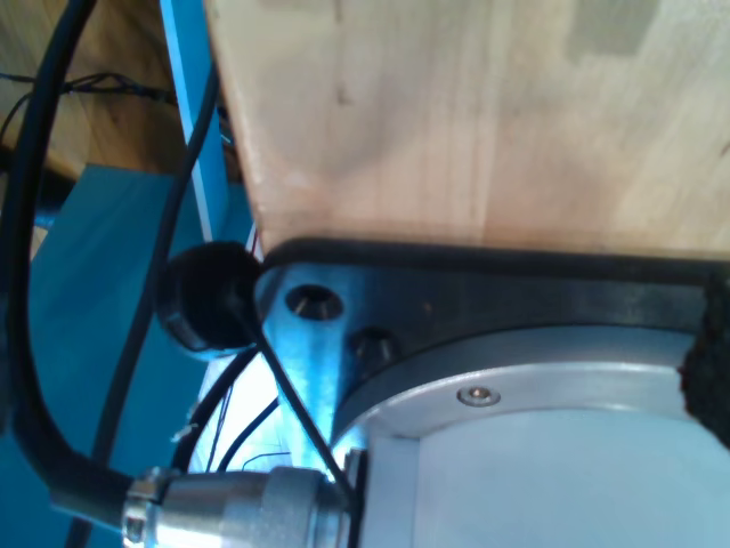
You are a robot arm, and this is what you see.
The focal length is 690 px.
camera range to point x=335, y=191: 12.0 centimetres
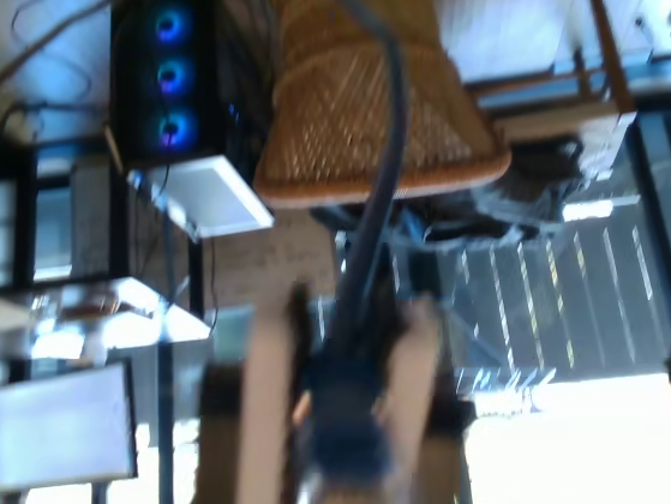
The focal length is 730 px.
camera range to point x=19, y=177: 260.4 centimetres
